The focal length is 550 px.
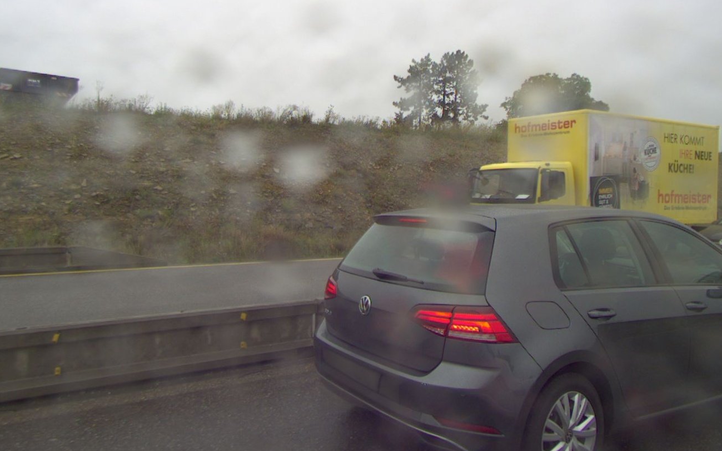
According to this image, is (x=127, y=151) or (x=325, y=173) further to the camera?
(x=325, y=173)

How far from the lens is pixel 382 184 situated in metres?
26.3

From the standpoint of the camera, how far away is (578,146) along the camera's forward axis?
1511cm

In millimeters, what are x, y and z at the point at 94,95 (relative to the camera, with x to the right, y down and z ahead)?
(-12211, -5698, 24032)

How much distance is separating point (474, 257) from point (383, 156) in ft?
85.7

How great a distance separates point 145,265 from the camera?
36.5 feet

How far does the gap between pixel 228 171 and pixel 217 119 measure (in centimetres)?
510

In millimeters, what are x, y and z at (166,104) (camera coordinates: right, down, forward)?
(-10012, -5994, 27262)

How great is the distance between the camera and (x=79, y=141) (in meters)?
20.8

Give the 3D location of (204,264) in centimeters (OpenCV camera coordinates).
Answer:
(-323, 78, 1115)

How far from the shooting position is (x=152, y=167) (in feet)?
68.6

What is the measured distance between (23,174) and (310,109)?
52.7 feet

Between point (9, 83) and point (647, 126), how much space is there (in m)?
25.0

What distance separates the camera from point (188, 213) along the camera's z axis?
1924 cm

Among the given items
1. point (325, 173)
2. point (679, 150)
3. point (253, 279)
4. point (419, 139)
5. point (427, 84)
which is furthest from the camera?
point (427, 84)

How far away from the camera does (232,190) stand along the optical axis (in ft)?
70.7

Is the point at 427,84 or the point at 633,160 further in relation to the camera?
the point at 427,84

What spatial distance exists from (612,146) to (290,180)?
13076mm

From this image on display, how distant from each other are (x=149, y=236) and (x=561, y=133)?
11843 millimetres

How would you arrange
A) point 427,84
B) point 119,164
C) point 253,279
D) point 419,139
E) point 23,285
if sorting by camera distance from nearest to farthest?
point 253,279, point 23,285, point 119,164, point 419,139, point 427,84

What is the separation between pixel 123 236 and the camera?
1534 cm

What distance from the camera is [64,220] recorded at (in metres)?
16.7
